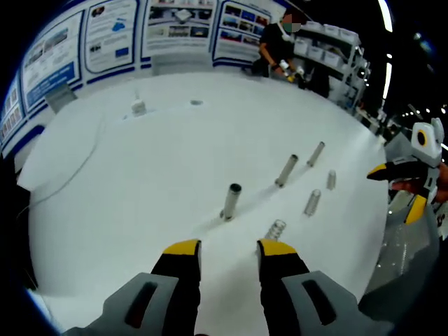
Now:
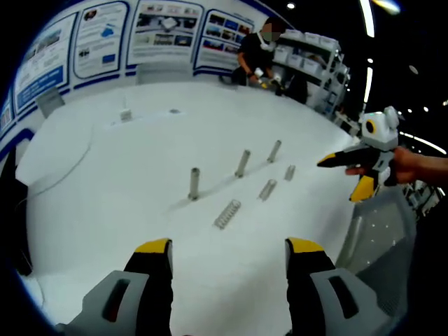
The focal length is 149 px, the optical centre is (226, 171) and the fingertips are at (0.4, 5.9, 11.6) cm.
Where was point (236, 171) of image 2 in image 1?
[278, 179]
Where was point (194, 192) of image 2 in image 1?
[229, 212]
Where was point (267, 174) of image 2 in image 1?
[309, 182]
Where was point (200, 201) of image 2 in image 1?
[236, 222]
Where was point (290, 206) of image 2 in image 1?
[335, 223]
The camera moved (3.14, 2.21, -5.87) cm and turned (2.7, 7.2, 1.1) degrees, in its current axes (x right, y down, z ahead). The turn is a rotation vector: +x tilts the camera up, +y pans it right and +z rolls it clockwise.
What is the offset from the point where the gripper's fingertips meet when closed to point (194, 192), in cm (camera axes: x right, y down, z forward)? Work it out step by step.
Same point in image 1: (229, 212)
Lens distortion: small
With the camera's turn undone = (229, 212) rotated by (-2.7, -7.2, -1.1) degrees = (211, 220)
Parallax in y = 220 - 192 = 28 px
Pixels from centre = 220 - 171 = 49 px
Depth = (focal length × move down - pixels from centre × move ahead) / parallax = (149 × 2.21 - 49 × (-5.87)) / 28 = (329.29 - (-287.63)) / 28 = 616.92 / 28 = 22.0 cm
Right of the camera = (x - centre x) × depth / focal length = (194 - 226) × 22.0 / 149 = -4.7 cm
Down from the camera = (y - centre y) × depth / focal length = (192 - 171) × 22.0 / 149 = 3.1 cm
Offset = (right, down, depth) - fingertips = (-4.7, 3.1, 22.0) - (0.4, 5.9, 11.6) = (-5.1, -2.8, 10.4) cm
Would the fingertips close on that exact spot? no
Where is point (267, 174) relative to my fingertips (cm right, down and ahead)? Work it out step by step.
Same point in image 1: (309, 182)
Lens distortion: too large to triangulate
Depth ≈ 31.7 cm
Right of the camera ≈ 9.1 cm
Down from the camera ≈ 0.7 cm
Offset = (right, down, depth) - fingertips = (9.1, 0.7, 31.7) - (0.4, 5.9, 11.6) = (8.7, -5.2, 20.1) cm
Would the fingertips close on that exact spot? no
